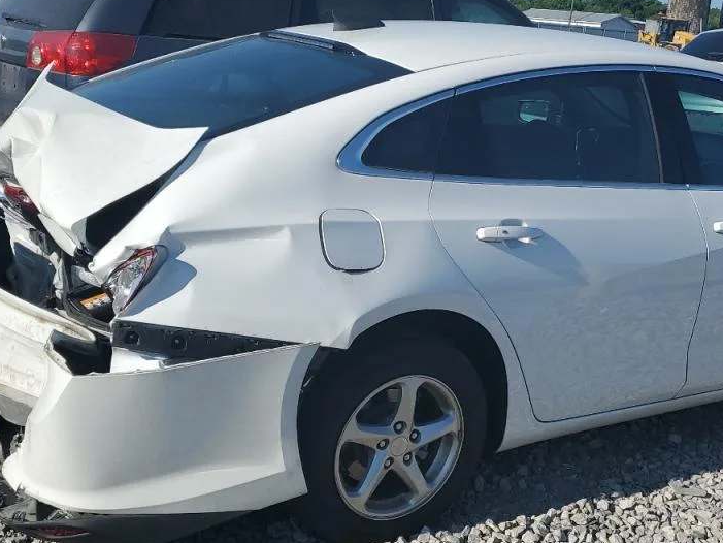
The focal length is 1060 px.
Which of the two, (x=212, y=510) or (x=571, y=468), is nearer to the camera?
(x=212, y=510)

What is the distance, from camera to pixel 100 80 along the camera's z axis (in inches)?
165

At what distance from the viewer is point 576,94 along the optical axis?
152 inches

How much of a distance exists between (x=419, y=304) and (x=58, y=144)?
1270 millimetres

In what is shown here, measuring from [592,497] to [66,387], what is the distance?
1.96m

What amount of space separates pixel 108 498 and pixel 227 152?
1049mm

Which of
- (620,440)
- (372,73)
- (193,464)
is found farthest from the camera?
(620,440)

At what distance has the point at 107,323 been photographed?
308cm

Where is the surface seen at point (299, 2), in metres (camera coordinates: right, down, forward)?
(-0.41, -1.80, 7.22)

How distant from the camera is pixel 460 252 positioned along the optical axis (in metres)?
3.38

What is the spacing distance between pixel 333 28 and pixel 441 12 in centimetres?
348

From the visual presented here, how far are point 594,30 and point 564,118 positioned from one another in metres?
20.7

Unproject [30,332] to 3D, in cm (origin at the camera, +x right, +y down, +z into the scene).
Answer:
(-101, 19, 332)

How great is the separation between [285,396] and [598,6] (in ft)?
192

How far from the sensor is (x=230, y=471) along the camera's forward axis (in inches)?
121

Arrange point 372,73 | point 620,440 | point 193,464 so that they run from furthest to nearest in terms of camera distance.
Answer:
point 620,440 → point 372,73 → point 193,464

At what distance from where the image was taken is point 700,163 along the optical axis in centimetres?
410

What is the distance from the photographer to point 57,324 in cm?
322

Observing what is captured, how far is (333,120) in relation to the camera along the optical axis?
11.0 ft

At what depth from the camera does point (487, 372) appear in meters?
3.61

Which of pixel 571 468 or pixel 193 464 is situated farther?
pixel 571 468

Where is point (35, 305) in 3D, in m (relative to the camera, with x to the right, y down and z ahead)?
(-1.02, 0.11, 3.40)

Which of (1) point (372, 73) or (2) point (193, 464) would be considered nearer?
(2) point (193, 464)
